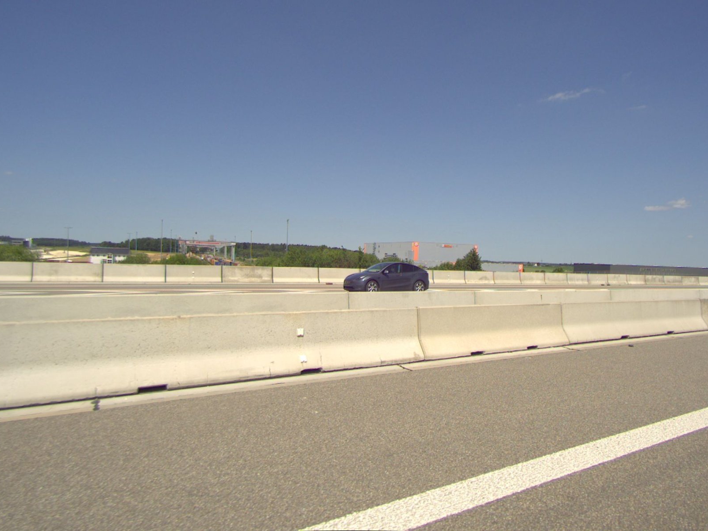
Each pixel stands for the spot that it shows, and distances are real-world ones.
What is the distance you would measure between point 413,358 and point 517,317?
107 inches

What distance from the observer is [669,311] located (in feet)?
37.3

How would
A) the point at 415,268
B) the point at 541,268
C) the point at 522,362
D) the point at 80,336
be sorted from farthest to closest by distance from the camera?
the point at 541,268 → the point at 415,268 → the point at 522,362 → the point at 80,336

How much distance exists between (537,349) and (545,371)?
6.24 ft

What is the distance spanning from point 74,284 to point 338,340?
20.3 metres

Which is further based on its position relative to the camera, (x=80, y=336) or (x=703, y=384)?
(x=703, y=384)

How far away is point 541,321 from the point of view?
8.77m

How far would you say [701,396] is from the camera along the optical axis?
527cm

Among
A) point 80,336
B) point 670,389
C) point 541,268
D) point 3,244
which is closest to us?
point 80,336

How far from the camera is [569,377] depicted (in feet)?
19.5

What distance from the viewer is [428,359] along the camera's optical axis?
6937 millimetres

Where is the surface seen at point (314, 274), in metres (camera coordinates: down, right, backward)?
(0.67, -2.94, -32.67)

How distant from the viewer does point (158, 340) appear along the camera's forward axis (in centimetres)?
519

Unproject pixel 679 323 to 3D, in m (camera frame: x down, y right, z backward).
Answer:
(1.43, 8.41, -11.26)

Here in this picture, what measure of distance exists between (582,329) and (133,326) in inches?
337

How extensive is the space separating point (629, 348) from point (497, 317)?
2.59 metres

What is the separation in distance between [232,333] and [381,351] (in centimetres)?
228

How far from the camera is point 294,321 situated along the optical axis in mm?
6072

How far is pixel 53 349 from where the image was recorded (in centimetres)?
465

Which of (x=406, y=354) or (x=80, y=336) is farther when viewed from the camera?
(x=406, y=354)

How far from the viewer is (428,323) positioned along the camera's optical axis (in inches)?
287

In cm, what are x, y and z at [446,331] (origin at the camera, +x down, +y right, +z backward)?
(109, 159, -749)

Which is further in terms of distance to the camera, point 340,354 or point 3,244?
point 3,244
